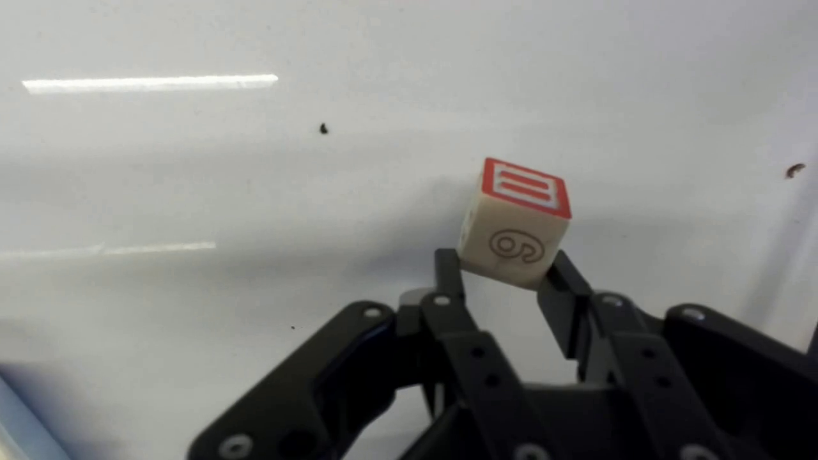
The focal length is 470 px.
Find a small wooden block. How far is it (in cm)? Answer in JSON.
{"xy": [515, 221], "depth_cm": 14.3}
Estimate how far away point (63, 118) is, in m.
0.172
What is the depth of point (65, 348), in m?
0.217
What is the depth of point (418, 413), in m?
0.261
